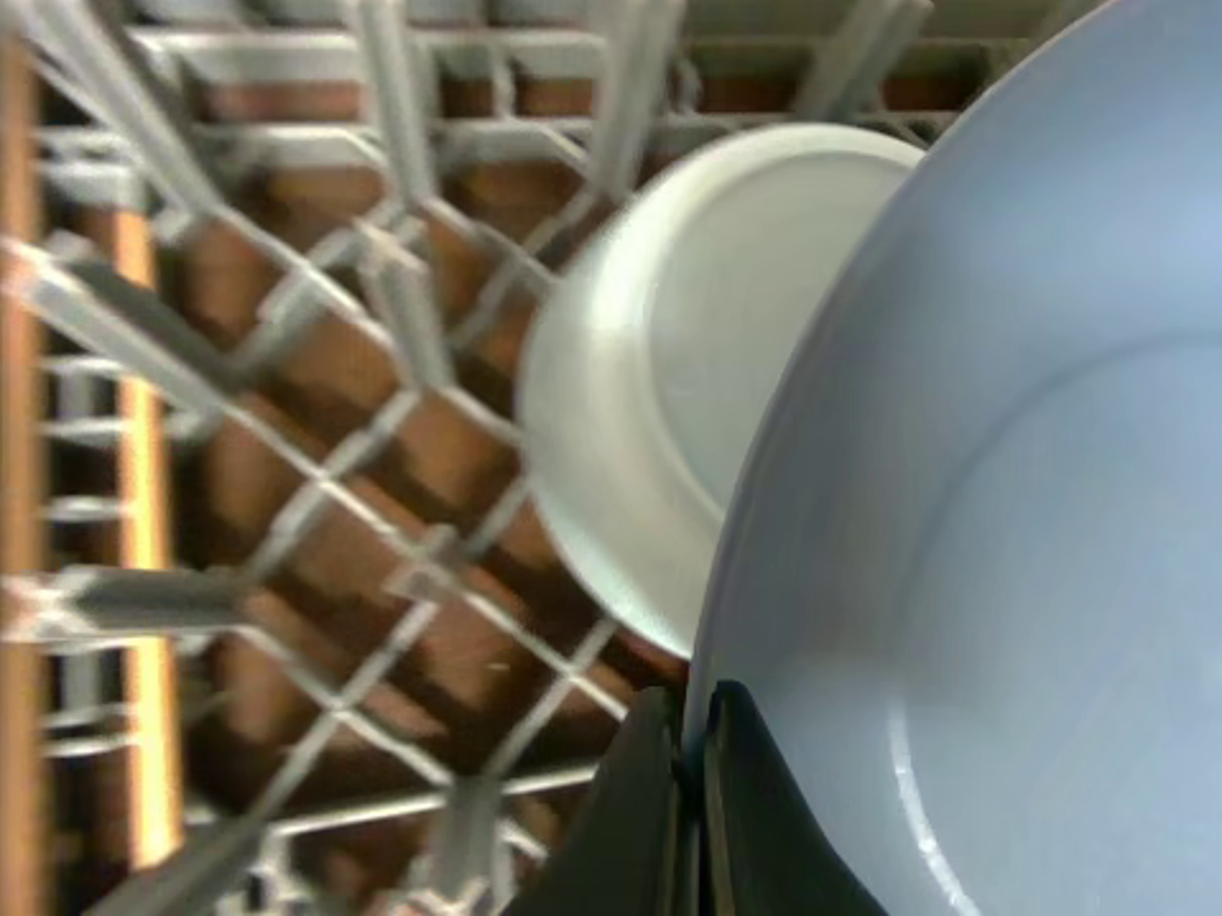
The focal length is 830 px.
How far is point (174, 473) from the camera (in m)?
0.206
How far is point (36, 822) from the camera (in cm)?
17.9
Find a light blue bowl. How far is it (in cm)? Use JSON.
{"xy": [1133, 511], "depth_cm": 12.5}
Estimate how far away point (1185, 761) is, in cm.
12.8
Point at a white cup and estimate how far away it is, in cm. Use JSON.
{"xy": [651, 381], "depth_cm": 14.2}
